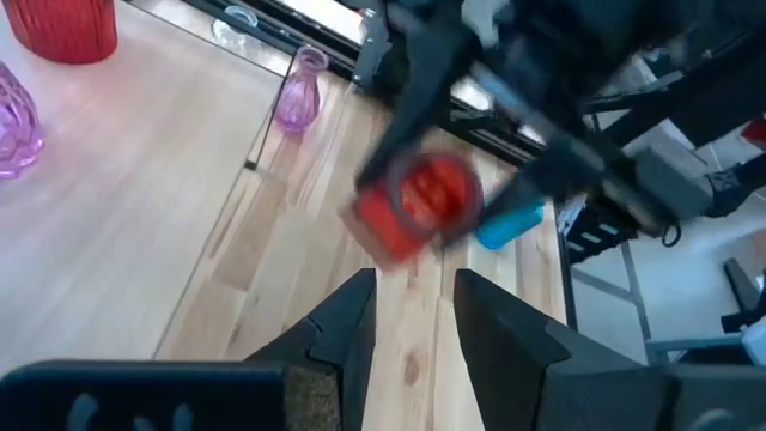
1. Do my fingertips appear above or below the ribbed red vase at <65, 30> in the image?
Below
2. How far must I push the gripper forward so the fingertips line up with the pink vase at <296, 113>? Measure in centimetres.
Approximately 40.7 cm
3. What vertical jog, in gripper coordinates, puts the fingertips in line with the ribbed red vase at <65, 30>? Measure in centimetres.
Up by 8.5 cm
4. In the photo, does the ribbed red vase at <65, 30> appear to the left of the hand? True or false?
True
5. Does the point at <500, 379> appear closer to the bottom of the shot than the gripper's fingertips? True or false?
True
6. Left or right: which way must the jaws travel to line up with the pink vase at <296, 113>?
Left
